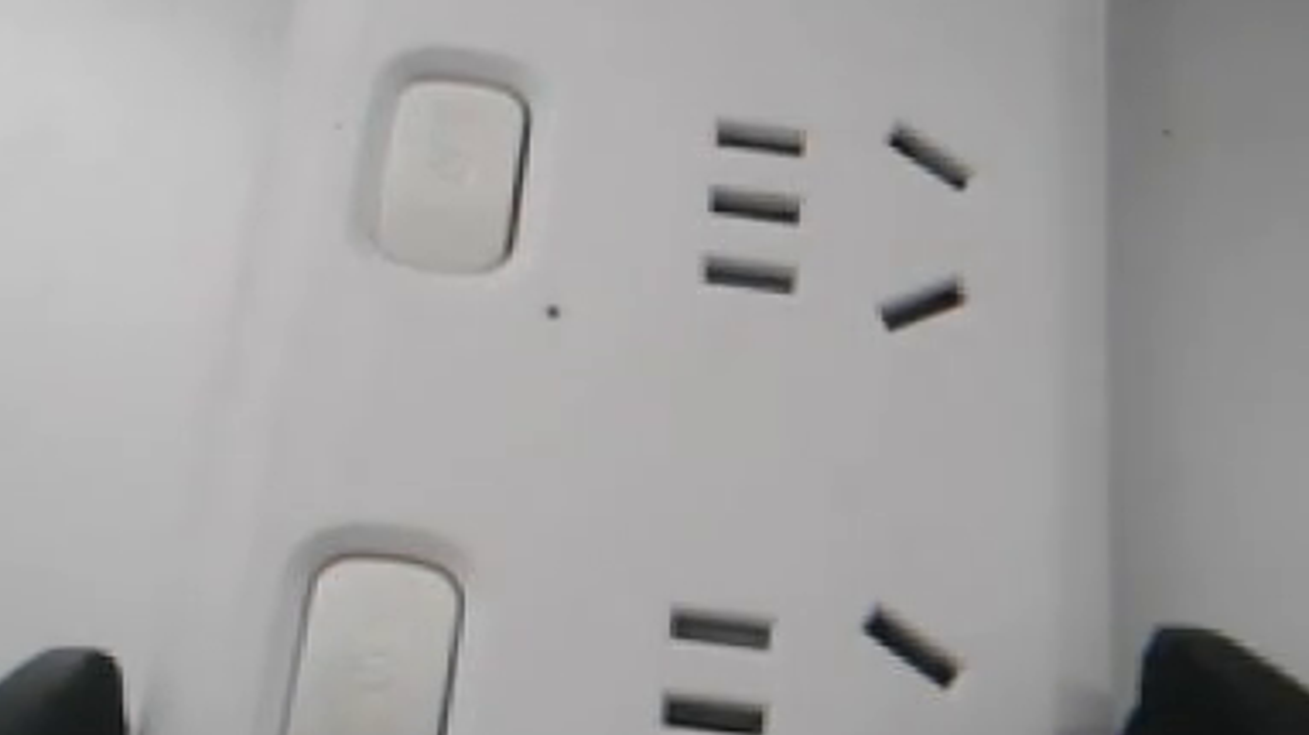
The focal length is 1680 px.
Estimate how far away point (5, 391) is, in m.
0.16
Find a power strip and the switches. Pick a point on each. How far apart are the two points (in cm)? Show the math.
Power strip: at (651, 425), depth ≈ 11.8 cm
Switches: at (449, 165), depth ≈ 12.5 cm
Difference across the image ≈ 2.4 cm
Depth difference = 12.5 - 11.8 = 0.7 cm
Straight-line distance = sqrt(difference across the image^2 + depth difference^2) = sqrt(2.4^2 + 0.7^2) = 2.5 cm
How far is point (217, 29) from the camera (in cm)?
17.2
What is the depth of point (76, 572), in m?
0.15
